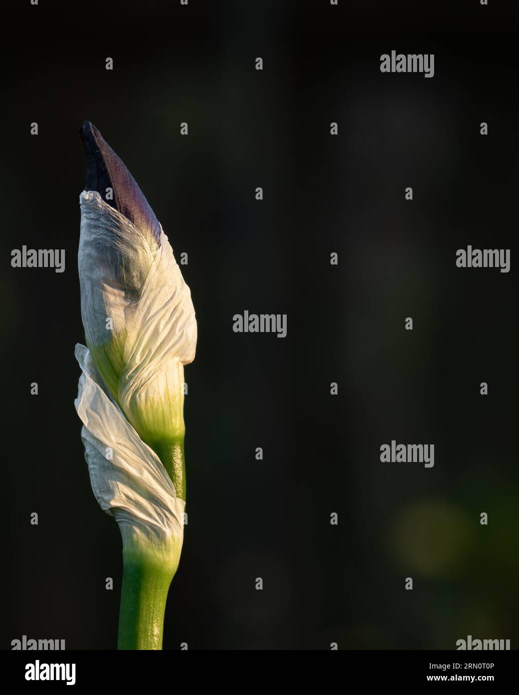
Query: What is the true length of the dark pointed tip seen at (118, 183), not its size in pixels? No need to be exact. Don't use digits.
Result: one inch
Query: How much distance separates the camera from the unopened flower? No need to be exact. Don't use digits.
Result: nine inches
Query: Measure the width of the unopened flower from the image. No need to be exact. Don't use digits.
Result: one inch
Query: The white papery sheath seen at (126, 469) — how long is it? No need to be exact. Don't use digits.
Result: two inches
